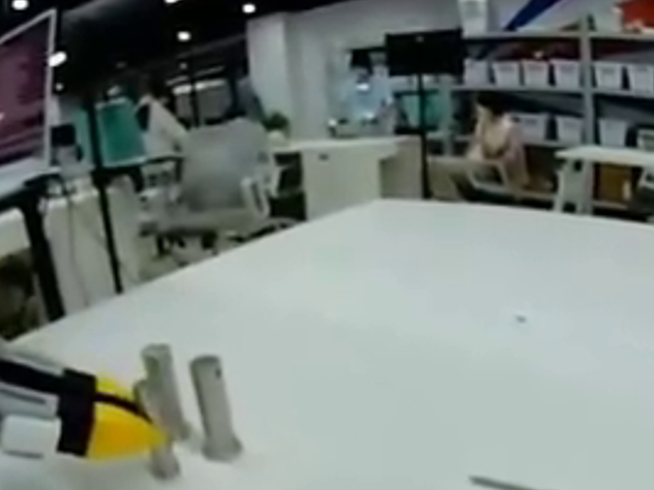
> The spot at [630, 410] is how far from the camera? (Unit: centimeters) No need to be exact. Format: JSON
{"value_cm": 31}
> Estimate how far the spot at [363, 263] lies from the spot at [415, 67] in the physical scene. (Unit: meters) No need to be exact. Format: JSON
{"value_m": 3.63}
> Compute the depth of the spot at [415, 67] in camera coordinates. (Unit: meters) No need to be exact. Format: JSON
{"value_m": 3.95}
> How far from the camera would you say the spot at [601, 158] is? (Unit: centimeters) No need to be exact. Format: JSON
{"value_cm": 295}
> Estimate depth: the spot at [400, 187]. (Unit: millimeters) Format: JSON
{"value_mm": 4181}
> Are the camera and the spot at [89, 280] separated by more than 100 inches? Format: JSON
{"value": false}
